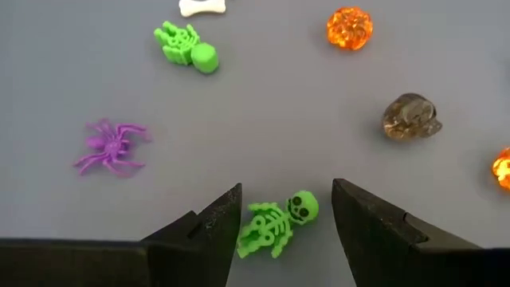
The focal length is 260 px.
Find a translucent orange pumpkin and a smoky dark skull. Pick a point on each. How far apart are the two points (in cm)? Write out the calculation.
Translucent orange pumpkin: at (350, 29), depth ~ 11.9 cm
Smoky dark skull: at (410, 117), depth ~ 10.5 cm
Offset in the image plane ~ 4.7 cm
Depth offset = 11.9 - 10.5 = 1.4 cm
Straight-line distance = sqrt(offset in the image plane**2 + depth offset**2) = sqrt(4.7**2 + 1.4**2) = 4.9 cm
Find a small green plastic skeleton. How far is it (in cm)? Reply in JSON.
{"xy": [277, 223], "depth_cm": 9.3}
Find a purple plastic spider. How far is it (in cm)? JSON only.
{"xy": [111, 147], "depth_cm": 10.4}
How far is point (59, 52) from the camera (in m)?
0.116
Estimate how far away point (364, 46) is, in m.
0.123
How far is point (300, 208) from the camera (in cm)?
9.6
